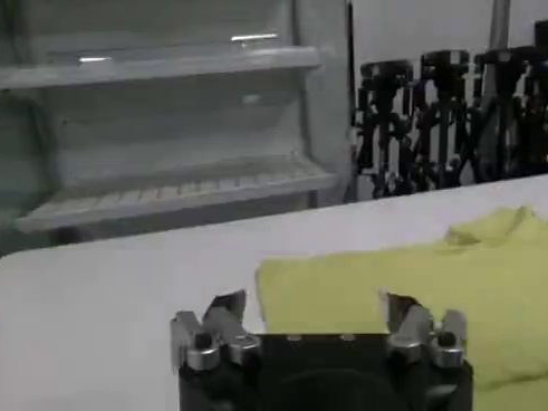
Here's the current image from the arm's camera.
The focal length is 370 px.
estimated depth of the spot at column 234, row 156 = 1397 millimetres.
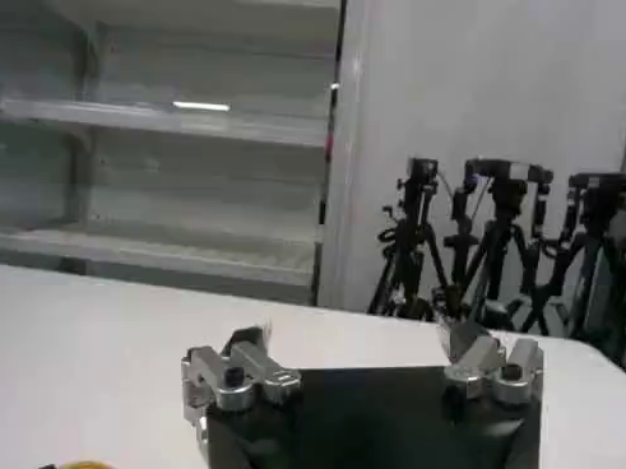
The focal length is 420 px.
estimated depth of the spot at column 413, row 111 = 1504 millimetres.
